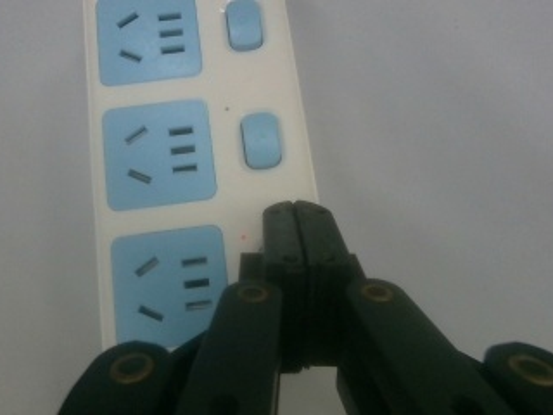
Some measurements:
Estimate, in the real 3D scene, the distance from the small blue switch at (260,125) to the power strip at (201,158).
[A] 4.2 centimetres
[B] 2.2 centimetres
B
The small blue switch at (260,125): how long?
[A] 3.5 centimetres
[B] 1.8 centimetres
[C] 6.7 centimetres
B
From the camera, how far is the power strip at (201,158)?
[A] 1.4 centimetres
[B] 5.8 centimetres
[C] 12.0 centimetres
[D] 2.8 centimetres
C
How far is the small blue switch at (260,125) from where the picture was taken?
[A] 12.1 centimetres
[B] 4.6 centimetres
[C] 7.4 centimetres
A
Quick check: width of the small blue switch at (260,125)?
1.1 centimetres
